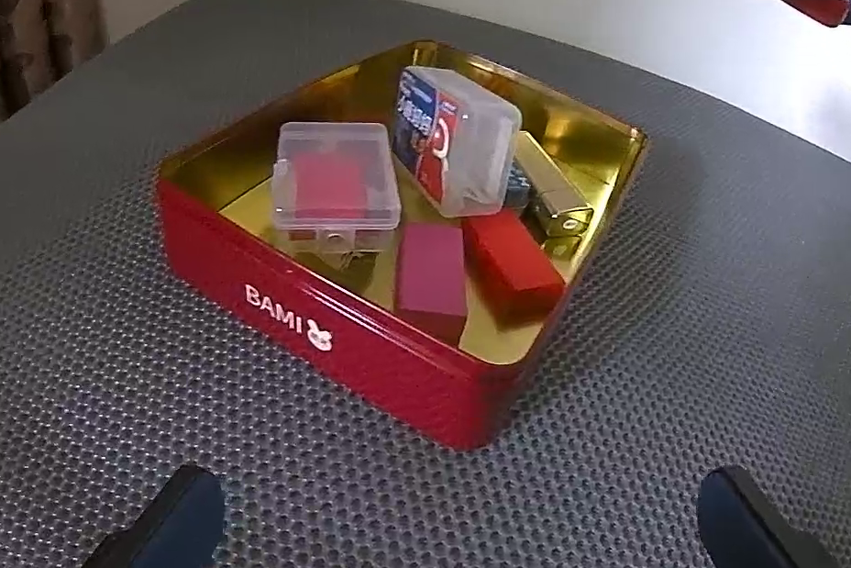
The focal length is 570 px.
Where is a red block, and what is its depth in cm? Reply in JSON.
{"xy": [518, 277], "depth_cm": 29.4}
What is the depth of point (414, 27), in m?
0.539
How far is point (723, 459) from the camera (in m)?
0.264
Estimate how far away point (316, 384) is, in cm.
24.9
